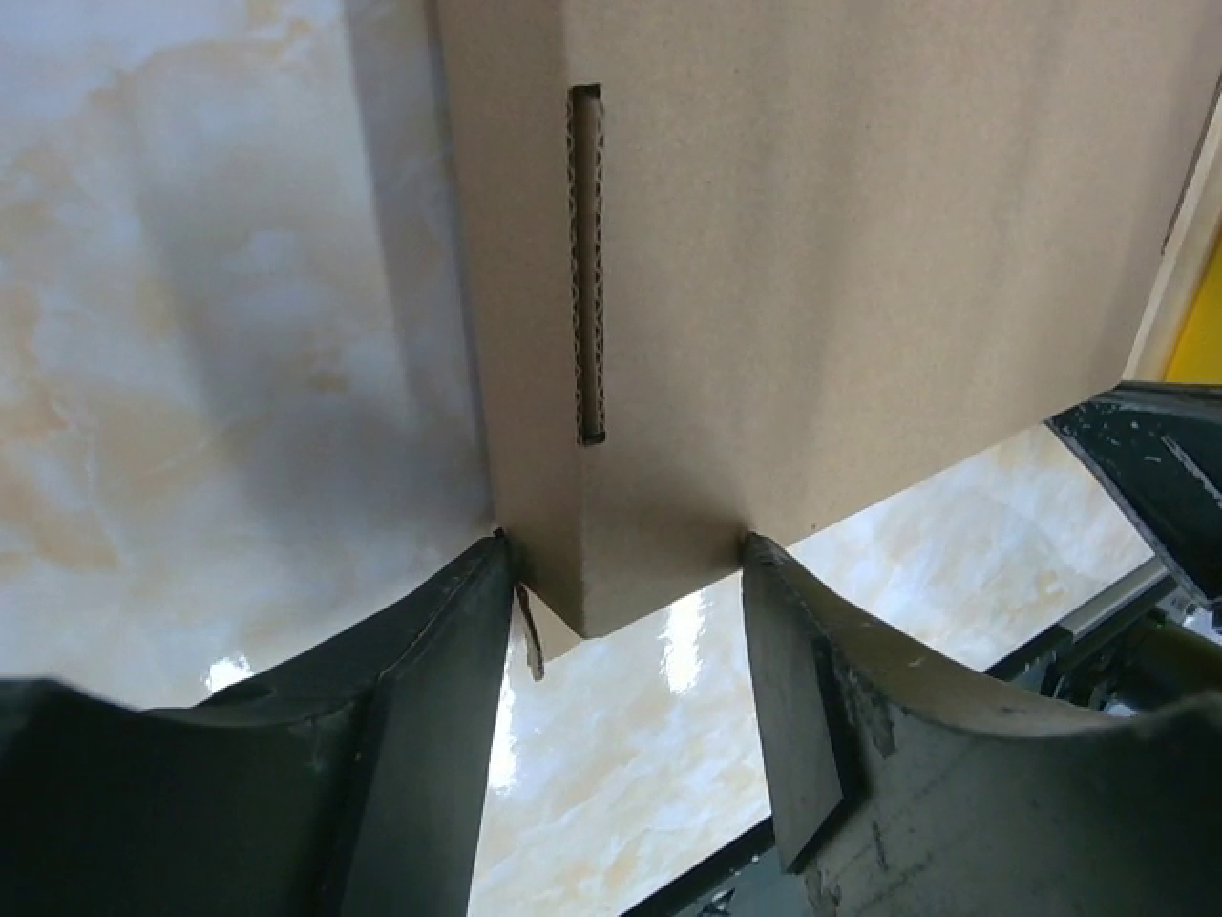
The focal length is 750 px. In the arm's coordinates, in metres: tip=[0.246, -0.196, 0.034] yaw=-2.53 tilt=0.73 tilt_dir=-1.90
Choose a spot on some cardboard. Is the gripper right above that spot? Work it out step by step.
Cardboard: pixel (871, 224)
Spot straight below the gripper: (625, 555)
Error right in the picture ≈ 0.034 m
Error up in the picture ≈ 0.064 m
Picture right, in the arm's axes = (cos(yaw), sin(yaw)) = (cos(-2.53), sin(-2.53)) = (-0.819, -0.574)
Picture up, in the arm's axes = (-sin(yaw), cos(yaw)) = (0.574, -0.819)
Move = error right × picture right + error up × picture up = 0.034 × (-0.819, -0.574) + 0.064 × (0.574, -0.819) = (0.009, -0.072) m
Target = tip + move = (0.246, -0.196) + (0.009, -0.072) = (0.255, -0.268) m
Distance to move = √(0.009² + (-0.072)²) = 0.073 m
Lined up (within 0.02 m)? 0.073 ≥ 0.02, so no
